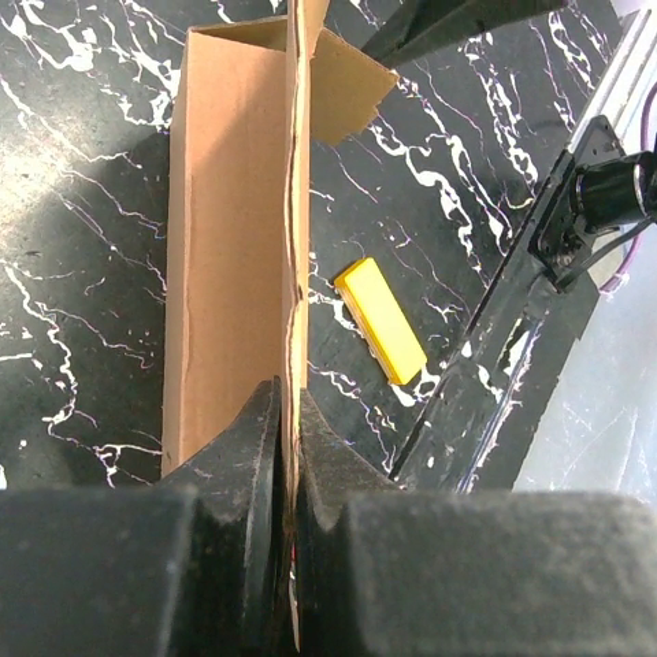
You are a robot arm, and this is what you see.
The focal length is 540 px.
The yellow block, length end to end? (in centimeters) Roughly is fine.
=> 9 cm
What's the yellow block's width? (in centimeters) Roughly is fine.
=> 3 cm
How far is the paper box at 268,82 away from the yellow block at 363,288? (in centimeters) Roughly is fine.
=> 18 cm
